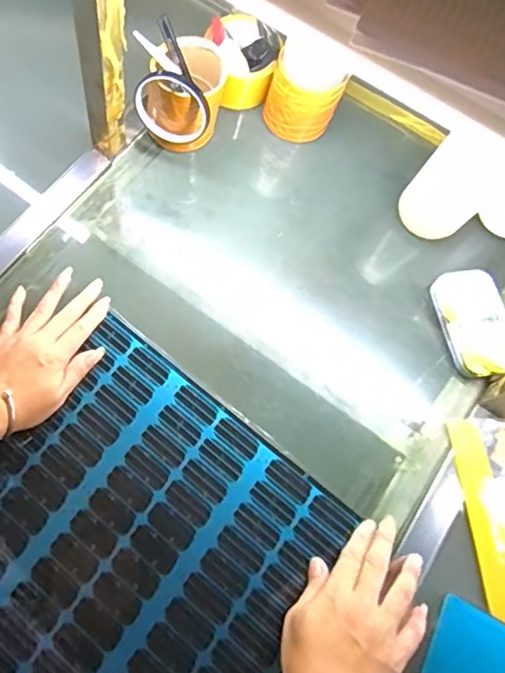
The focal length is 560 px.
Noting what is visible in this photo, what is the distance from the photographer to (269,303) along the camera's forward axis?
0.619 metres

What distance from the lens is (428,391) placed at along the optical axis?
620 mm

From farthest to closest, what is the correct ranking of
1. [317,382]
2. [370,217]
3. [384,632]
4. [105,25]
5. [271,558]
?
[370,217], [317,382], [271,558], [384,632], [105,25]

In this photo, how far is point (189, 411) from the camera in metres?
0.565

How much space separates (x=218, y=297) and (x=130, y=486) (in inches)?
8.49

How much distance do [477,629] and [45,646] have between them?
389mm

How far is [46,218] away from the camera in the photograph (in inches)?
23.37

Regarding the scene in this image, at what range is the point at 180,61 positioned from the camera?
0.577 meters

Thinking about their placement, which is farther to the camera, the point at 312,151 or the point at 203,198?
the point at 312,151

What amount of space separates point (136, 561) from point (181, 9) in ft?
2.358

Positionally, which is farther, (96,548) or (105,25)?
(96,548)

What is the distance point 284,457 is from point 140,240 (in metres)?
0.277

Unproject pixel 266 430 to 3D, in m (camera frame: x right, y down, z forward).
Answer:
(0.012, 0.091, 0.575)

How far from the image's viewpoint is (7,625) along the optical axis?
48.6 centimetres

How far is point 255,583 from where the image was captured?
53.5 cm

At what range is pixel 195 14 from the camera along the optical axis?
771 millimetres

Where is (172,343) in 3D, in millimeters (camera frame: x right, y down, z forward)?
(-85, 7, 583)

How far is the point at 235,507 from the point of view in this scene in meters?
0.549

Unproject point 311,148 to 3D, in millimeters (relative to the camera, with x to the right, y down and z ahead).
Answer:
(75, -246, 720)

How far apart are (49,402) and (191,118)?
0.332 m

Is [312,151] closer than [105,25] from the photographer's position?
No

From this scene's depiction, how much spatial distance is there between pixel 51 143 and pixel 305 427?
61.0 cm

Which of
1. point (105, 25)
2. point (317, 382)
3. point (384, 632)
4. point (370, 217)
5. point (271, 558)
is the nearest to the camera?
point (105, 25)
